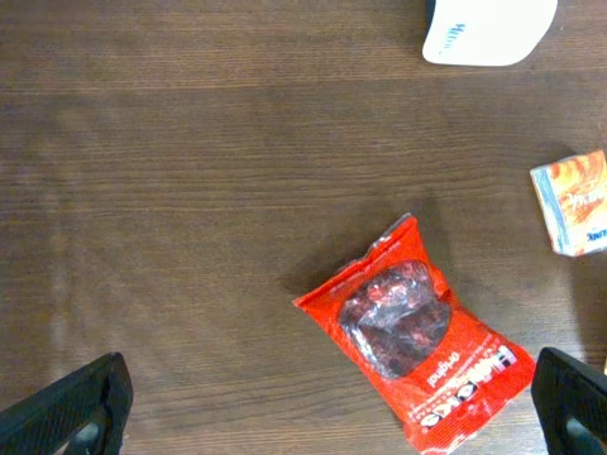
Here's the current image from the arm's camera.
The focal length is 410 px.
Question: the depth at point (251, 221)? Round it.
Answer: In this image, the depth of point (251, 221) is roughly 0.35 m.

Question: Along the viewing direction, how far away is point (264, 436)? Round it.
Answer: The camera sees point (264, 436) at a depth of 0.33 m.

Question: From where this photo was taken, how far away is point (6, 257)? Round it.
Answer: The distance between the lens and point (6, 257) is 0.35 m.

Question: How much distance separates the camera from point (319, 249)? Round it.
Answer: Point (319, 249) is at a depth of 0.34 m.

Question: the camera and point (253, 396) less than 0.1 m apart?
Answer: nope

Question: What distance separates point (372, 180) from the camera? Round it.
Answer: Looking through the camera, point (372, 180) is about 0.34 m away.

Question: distance camera point (61, 145)
Round it.
Answer: The distance from the camera to point (61, 145) is 0.36 m.

